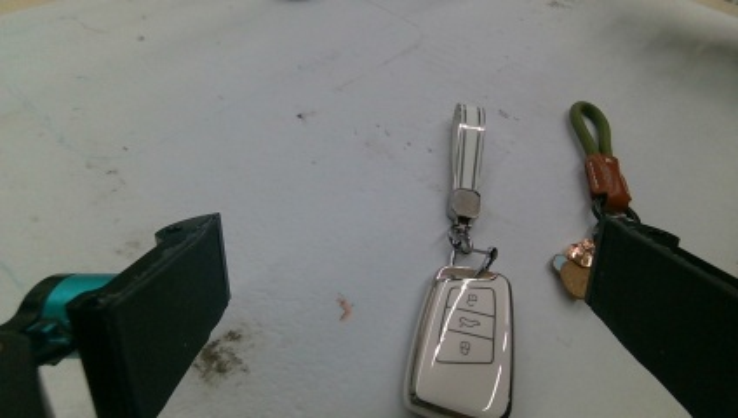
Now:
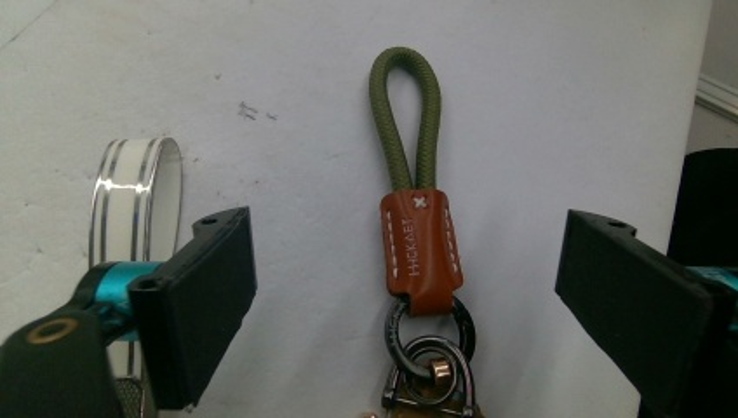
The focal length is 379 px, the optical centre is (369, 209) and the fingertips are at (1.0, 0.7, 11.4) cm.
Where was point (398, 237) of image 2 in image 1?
[597, 172]
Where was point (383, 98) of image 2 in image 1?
[580, 122]
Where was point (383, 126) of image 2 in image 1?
[581, 133]
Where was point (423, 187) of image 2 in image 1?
[606, 155]
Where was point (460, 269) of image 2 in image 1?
[629, 194]
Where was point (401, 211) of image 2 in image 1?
[598, 163]
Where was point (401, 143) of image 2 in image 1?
[590, 140]
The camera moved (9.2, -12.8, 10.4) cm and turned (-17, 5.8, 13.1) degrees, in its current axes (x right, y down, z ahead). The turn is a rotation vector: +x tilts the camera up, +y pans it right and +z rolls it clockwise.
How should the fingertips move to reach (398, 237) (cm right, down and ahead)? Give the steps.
Same point in image 1: (597, 172)
Lens distortion: small
With the camera's turn undone = (597, 172) rotated by (17, -5.8, -13.1) degrees = (539, 7)
Disparity in y = 7 − 237 = -230 px
Pixels from centre = 7 − 209 = -202 px
Depth = (focal length × move down − pixels from centre × move ahead) / disparity = (379 × (-12.8) − (-202) × 10.4) / (-230) = (-4851.2 − (-2100.8)) / (-230) = -2750.4 / (-230) = 12.0 cm
Right of the camera = (x − centre x) × depth / focal length = (398 − 369) × 12.0 / 379 = 0.9 cm
Down from the camera = (y − centre y) × depth / focal length = (237 − 209) × 12.0 / 379 = 0.9 cm
Offset = (right, down, depth) − fingertips = (0.9, 0.9, 12.0) − (1.0, 0.7, 11.4) = (-0.1, 0.2, 0.6) cm
Between the fingers? maybe
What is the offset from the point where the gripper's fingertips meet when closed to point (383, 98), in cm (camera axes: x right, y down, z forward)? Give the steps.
Same point in image 1: (580, 122)
Lens distortion: small
With the camera's turn undone = (580, 122) rotated by (17, -5.8, -13.1) degrees = (517, -48)
Disparity in y = -48 − 98 = -146 px
Pixels from centre = -48 − 209 = -257 px
Depth = (focal length × move down − pixels from centre × move ahead) / disparity = (379 × (-12.8) − (-257) × 10.4) / (-146) = (-4851.2 − (-2672.8)) / (-146) = -2178.4 / (-146) = 14.9 cm
Right of the camera = (x − centre x) × depth / focal length = (383 − 369) × 14.9 / 379 = 0.6 cm
Down from the camera = (y − centre y) × depth / focal length = (98 − 209) × 14.9 / 379 = -4.4 cm
Offset = (right, down, depth) − fingertips = (0.6, -4.4, 14.9) − (1.0, 0.7, 11.4) = (-0.4, -5.1, 3.5) cm
Between the fingers? no
